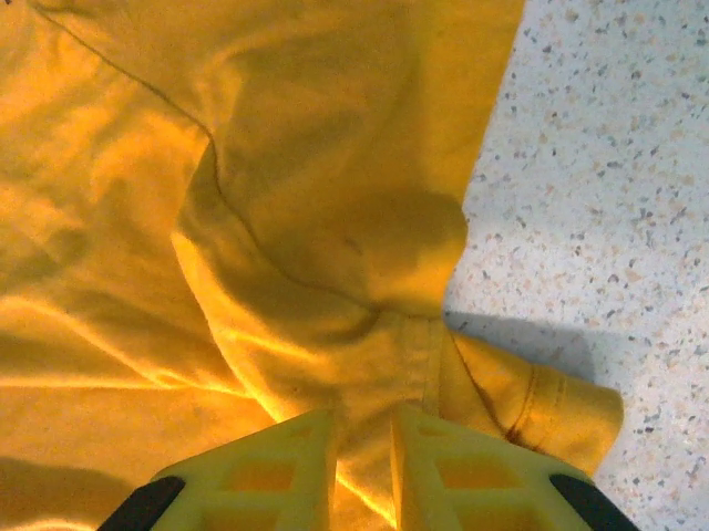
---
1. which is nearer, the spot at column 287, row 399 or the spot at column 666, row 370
spot at column 287, row 399
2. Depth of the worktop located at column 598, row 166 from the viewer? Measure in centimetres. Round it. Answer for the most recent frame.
15
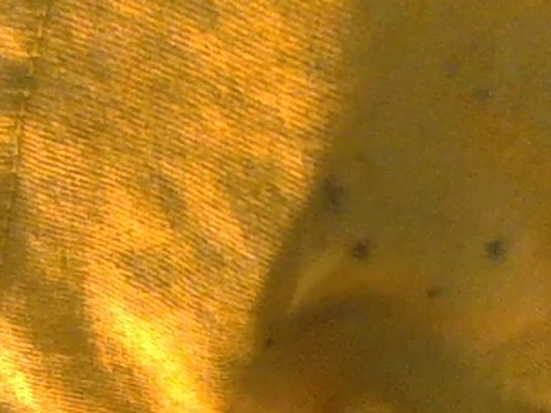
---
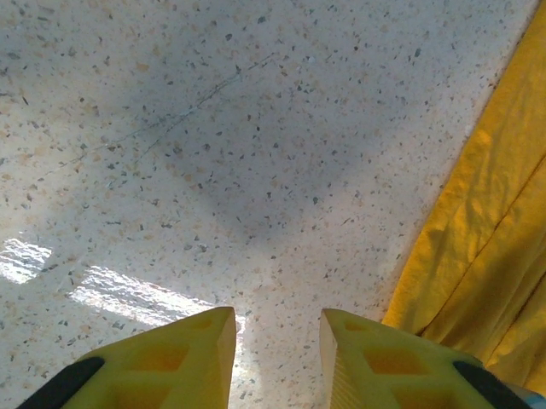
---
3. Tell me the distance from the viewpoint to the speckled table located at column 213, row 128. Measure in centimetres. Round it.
16
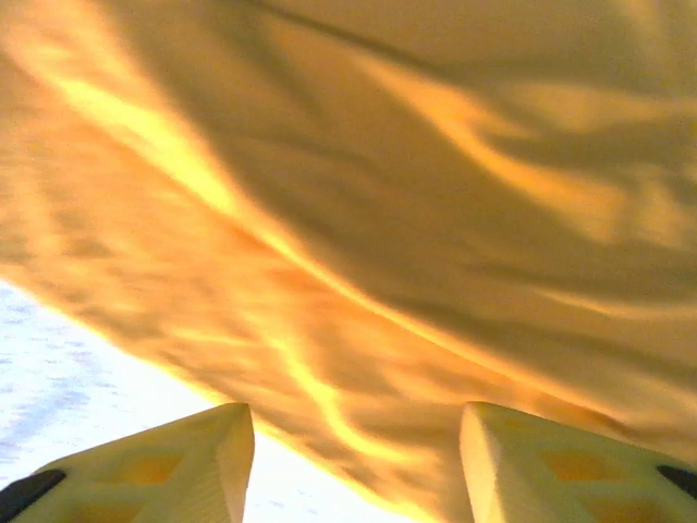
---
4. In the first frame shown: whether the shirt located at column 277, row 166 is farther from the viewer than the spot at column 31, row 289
No.
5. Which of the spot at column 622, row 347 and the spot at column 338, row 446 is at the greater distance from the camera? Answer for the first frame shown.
spot at column 622, row 347
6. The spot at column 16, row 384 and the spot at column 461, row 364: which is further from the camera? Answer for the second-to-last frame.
spot at column 16, row 384
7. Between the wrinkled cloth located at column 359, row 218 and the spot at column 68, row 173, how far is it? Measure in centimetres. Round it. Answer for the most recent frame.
13
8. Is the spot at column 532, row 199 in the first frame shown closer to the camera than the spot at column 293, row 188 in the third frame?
Yes.
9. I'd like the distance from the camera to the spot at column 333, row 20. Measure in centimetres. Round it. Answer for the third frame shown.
17
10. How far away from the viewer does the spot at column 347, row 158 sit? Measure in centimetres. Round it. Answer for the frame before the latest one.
19
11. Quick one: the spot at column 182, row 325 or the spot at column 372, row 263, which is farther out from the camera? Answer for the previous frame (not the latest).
spot at column 372, row 263
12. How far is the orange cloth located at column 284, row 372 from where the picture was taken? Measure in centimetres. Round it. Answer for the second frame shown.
9
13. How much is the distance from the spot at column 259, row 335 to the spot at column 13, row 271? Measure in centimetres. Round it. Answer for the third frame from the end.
3
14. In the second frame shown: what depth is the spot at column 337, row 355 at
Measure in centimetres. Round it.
9
